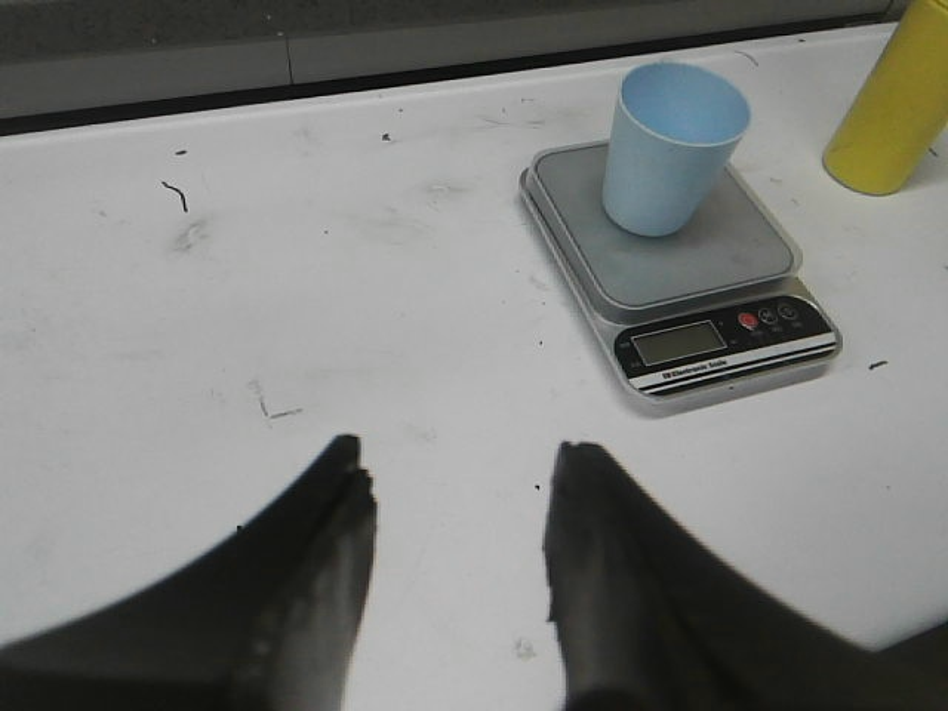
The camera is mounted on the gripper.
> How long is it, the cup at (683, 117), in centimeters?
10.1 centimeters.
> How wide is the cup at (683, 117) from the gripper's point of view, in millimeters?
Roughly 64 millimeters.
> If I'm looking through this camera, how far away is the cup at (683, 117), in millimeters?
Depth: 445 millimeters.
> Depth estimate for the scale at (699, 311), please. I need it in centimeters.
Looks like 44.5 centimeters.
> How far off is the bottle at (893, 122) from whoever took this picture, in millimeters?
That's 517 millimeters.
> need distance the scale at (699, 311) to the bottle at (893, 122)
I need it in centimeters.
They're about 22.0 centimeters apart.
